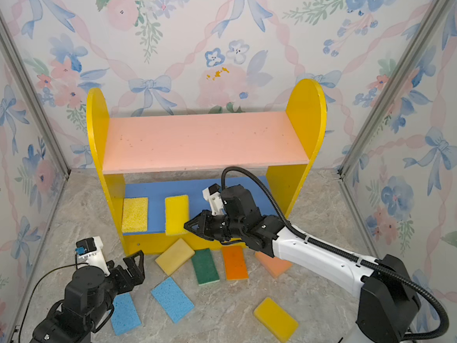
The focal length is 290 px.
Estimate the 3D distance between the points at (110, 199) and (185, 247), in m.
0.331
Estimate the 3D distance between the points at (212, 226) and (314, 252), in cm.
25.7
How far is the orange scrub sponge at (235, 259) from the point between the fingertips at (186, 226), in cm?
25.1
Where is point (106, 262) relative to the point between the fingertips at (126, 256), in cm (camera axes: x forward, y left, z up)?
-0.8, 4.8, -1.3
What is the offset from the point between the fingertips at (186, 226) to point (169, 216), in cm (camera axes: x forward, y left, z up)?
2.3, 4.8, 2.6
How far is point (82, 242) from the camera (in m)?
0.610
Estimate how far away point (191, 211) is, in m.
0.832
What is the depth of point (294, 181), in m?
0.750
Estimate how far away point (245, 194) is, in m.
0.636
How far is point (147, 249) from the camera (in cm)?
98.4
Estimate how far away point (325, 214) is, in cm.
109.3
